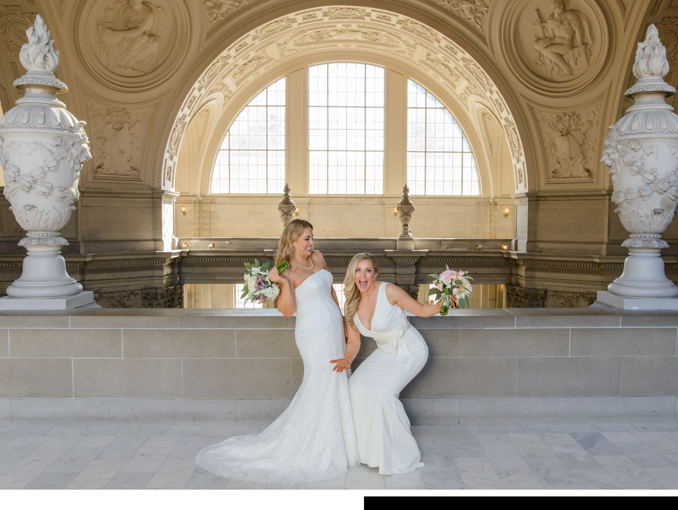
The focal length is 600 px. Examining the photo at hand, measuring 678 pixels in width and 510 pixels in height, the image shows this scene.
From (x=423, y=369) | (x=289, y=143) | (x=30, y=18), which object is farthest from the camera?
(x=289, y=143)

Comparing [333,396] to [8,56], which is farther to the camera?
[8,56]

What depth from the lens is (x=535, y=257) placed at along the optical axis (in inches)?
646

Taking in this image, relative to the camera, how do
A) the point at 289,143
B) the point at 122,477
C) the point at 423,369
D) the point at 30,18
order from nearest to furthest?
the point at 122,477 < the point at 423,369 < the point at 30,18 < the point at 289,143

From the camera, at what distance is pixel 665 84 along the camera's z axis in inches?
243

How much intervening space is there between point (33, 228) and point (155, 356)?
1.88 meters

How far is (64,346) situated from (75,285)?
935mm

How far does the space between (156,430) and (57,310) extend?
162 centimetres

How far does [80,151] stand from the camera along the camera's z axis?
6.03m

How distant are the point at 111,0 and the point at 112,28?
0.65 metres

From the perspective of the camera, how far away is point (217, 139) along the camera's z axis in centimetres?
2321

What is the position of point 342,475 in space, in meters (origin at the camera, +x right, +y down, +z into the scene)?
(0.03, 1.63, 4.41)

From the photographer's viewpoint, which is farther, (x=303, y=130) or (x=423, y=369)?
(x=303, y=130)

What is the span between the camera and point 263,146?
2359 centimetres

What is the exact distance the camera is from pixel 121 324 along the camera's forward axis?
222 inches

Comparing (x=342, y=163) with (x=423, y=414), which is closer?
(x=423, y=414)

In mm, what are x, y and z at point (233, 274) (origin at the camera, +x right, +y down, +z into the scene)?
(-3175, 589, 17927)

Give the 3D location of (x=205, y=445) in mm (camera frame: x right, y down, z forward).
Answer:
(-1138, 1625, 5079)

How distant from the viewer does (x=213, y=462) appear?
15.1 ft

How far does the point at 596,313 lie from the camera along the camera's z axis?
5.91 metres

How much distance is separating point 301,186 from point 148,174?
828 cm

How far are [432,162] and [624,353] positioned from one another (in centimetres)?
1886

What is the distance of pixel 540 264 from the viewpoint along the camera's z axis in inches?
646
